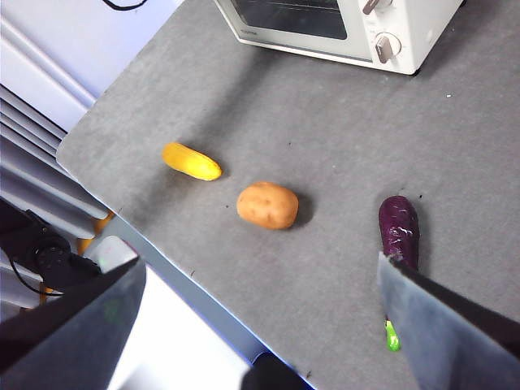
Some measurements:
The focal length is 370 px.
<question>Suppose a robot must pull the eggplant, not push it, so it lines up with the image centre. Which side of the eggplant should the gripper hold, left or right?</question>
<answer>left</answer>
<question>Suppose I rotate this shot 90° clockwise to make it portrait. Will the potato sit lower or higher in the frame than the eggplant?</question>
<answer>higher</answer>
